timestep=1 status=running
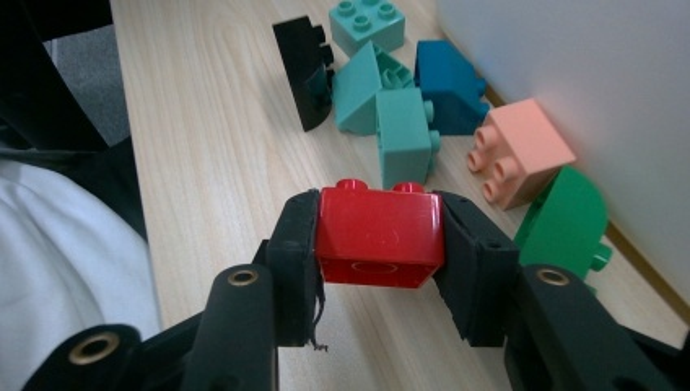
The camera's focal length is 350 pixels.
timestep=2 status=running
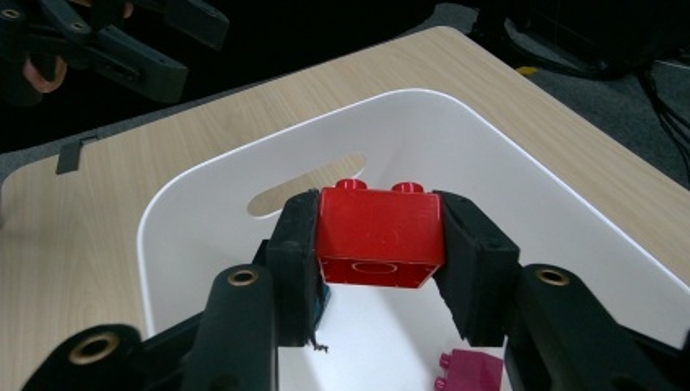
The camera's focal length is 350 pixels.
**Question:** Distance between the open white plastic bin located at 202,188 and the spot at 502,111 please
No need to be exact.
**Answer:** 0.36m

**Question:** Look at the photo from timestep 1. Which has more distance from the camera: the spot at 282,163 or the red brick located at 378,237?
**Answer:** The spot at 282,163

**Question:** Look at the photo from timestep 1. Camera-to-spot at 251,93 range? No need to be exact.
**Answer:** 0.20m

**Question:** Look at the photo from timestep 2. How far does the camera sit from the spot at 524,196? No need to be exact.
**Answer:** 0.18m

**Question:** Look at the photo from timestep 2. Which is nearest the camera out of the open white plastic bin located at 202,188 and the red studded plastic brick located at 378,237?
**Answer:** The red studded plastic brick

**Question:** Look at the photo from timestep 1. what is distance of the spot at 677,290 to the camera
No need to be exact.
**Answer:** 0.12m

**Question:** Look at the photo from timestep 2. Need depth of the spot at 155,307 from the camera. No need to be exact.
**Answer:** 0.14m

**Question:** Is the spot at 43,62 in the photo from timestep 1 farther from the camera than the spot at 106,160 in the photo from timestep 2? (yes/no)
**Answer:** No

